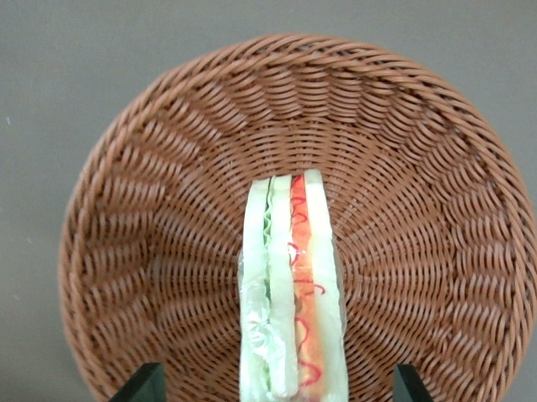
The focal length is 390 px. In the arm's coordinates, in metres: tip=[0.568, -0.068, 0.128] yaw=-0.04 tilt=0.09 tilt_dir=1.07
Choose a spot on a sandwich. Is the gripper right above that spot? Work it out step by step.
Sandwich: pixel (291, 316)
Where the gripper would land: (282, 360)
Gap right in the picture ≈ 0.004 m
Gap up in the picture ≈ 0.017 m
Picture right, in the arm's axes = (cos(yaw), sin(yaw)) = (cos(-0.04), sin(-0.04)) = (0.999, -0.040)
Picture up, in the arm's axes = (-sin(yaw), cos(yaw)) = (0.040, 0.999)
Move = gap right · picture right + gap up · picture up = 0.004 · (0.999, -0.040) + 0.017 · (0.040, 0.999) = (0.005, 0.017) m
Goal = tip + move = (0.568, -0.068) + (0.005, 0.017) = (0.573, -0.051) m
Distance to move = √(0.005² + 0.017²) = 0.018 m
Lined up (within 0.02 m)? 0.018 < 0.02, so yes
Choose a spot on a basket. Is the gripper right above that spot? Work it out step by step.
Basket: pixel (429, 201)
Where the gripper would land: (282, 360)
Gap right in the picture ≈ 0.103 m
Gap up in the picture ≈ 0.074 m
Picture right, in the arm's axes = (cos(yaw), sin(yaw)) = (cos(-0.04), sin(-0.04)) = (0.999, -0.040)
Picture up, in the arm's axes = (-sin(yaw), cos(yaw)) = (0.040, 0.999)
Move = gap right · picture right + gap up · picture up = 0.103 · (0.999, -0.040) + 0.074 · (0.040, 0.999) = (0.106, 0.070) m
Goal = tip + move = (0.568, -0.068) + (0.106, 0.070) = (0.674, 0.002) m
Distance to move = √(0.106² + 0.070²) = 0.127 m
Lined up (within 0.02 m)? 0.127 ≥ 0.02, so no
